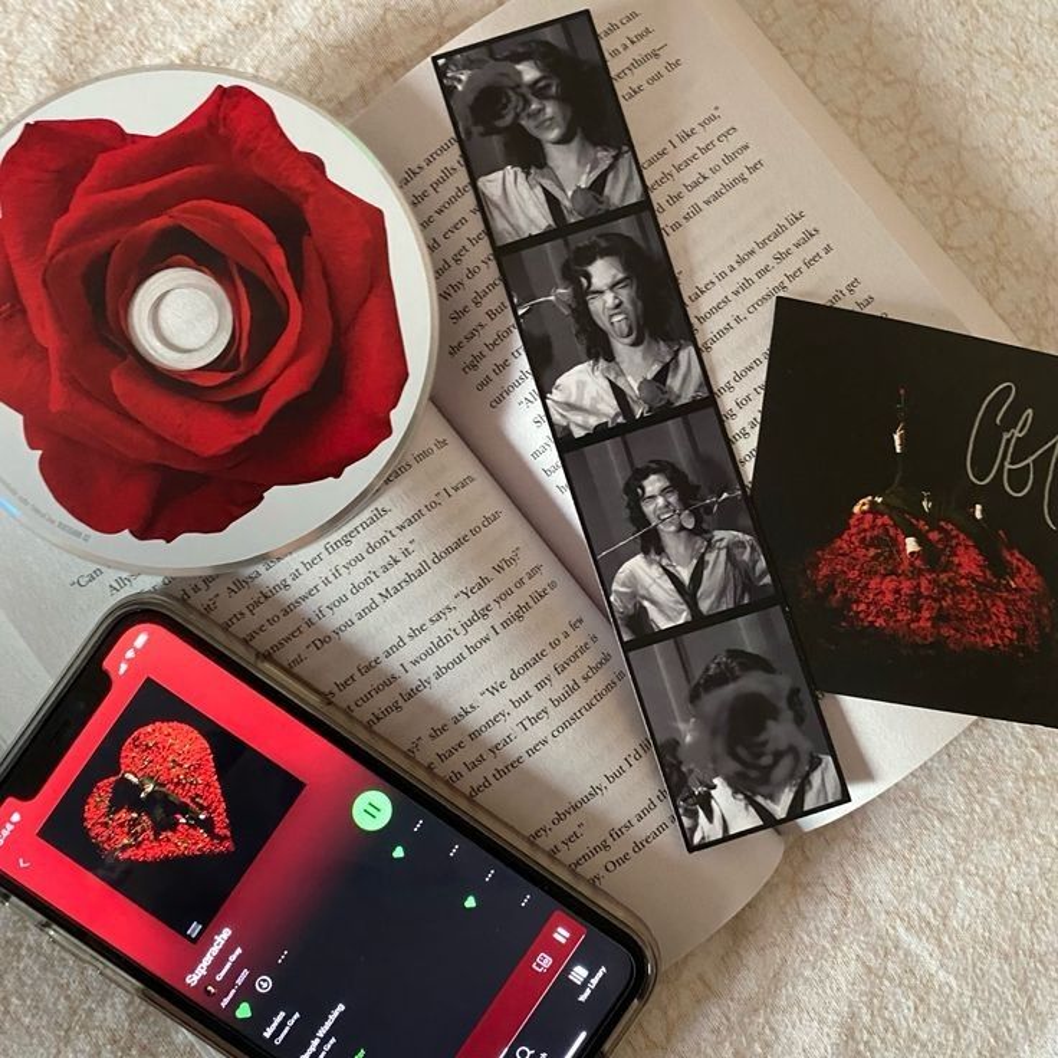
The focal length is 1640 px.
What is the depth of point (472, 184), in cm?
38.2
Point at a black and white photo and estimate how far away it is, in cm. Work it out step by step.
Pixel: (624, 374)
Endpoints: (509, 35), (774, 822)
Size in pixels = sqrt((774 - 509)**2 + (822 - 35)**2) = 830 px
Actual size ~ 19.3 cm
Distance = focal length * actual size / size in pixels = 1640 * 19.3 / 830 = 38.1 cm
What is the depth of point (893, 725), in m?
0.39
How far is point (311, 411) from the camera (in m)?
0.36
